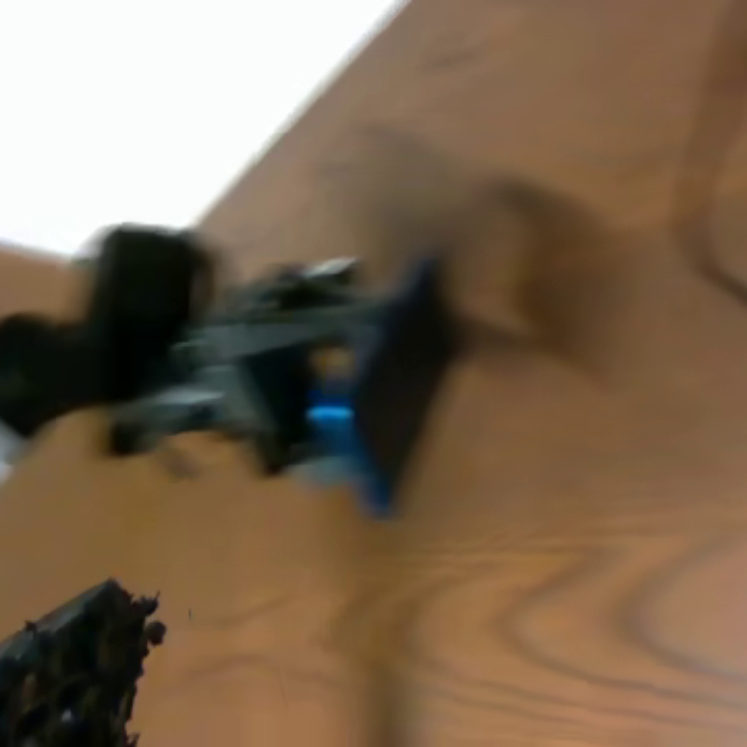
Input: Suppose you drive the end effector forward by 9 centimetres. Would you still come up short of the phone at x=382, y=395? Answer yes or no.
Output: yes
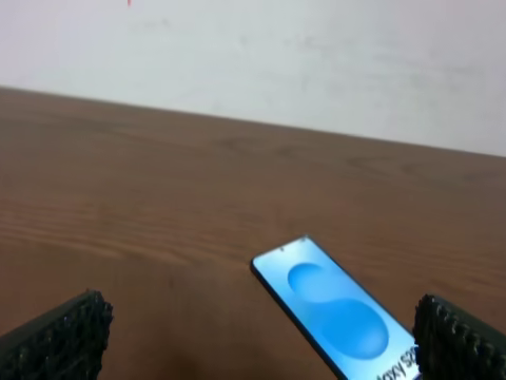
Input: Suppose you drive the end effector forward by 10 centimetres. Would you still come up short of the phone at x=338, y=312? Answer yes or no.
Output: yes
